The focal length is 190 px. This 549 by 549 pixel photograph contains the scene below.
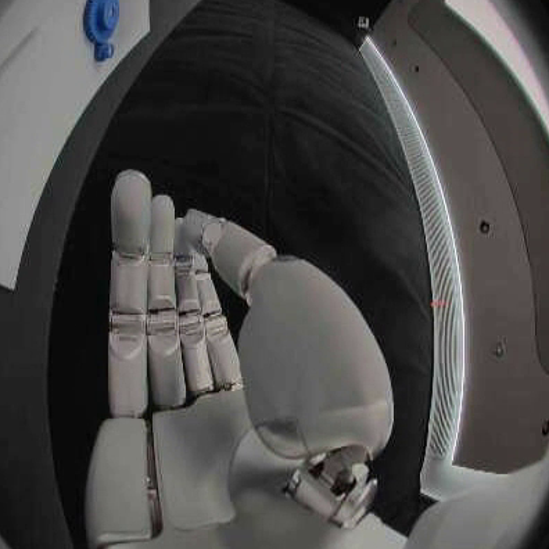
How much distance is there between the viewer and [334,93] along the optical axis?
1110mm

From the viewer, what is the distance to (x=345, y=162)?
3.120 feet

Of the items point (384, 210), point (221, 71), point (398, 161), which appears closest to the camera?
point (221, 71)

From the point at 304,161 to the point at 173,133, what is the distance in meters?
0.567

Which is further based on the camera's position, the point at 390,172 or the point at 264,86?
the point at 390,172

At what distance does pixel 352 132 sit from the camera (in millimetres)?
1069

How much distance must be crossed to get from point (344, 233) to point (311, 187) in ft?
0.728

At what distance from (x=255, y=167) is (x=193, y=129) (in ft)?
0.894

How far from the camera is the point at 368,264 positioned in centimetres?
85.3

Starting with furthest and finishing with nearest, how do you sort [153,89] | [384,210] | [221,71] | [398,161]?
1. [398,161]
2. [384,210]
3. [221,71]
4. [153,89]

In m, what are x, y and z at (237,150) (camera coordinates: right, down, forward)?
(-0.134, -0.391, 0.660)

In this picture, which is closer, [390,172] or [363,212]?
[363,212]

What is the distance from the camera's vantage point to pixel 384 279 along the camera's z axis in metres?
0.891

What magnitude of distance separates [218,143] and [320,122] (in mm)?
653

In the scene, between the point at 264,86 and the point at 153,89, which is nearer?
the point at 153,89

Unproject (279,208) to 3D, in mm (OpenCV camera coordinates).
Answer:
(22, -200, 696)

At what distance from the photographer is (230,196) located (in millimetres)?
614

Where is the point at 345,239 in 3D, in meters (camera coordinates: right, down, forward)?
(0.327, -0.127, 0.818)

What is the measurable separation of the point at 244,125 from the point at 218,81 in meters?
0.260

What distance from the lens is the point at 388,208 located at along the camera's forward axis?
3.443 feet

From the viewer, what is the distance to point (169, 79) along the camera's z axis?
0.563 m

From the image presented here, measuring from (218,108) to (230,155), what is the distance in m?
0.215

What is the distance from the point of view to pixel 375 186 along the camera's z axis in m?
1.033
